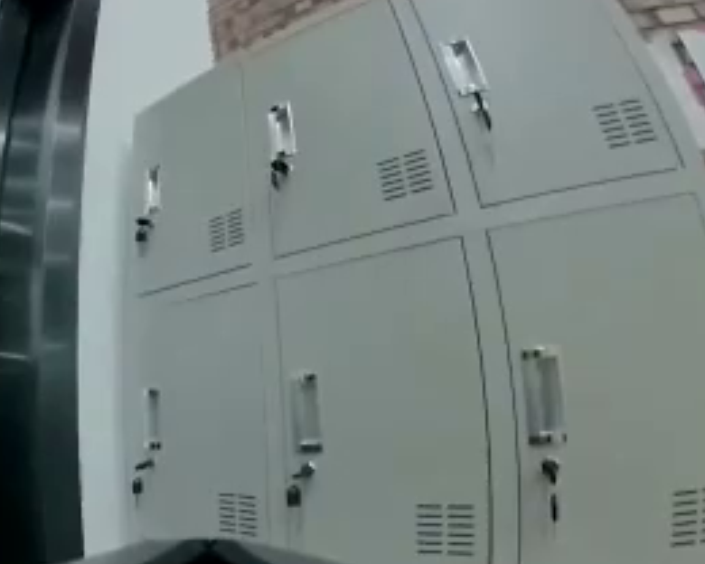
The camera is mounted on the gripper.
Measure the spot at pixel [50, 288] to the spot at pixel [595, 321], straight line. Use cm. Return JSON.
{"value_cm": 75.6}
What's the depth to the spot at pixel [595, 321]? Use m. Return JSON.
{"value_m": 0.454}
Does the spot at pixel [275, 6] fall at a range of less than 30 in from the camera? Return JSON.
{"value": false}
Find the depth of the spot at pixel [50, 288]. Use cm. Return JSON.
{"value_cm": 54.0}
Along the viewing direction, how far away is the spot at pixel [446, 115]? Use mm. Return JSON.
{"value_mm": 571}
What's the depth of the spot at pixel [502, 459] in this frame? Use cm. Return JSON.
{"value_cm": 44.5}
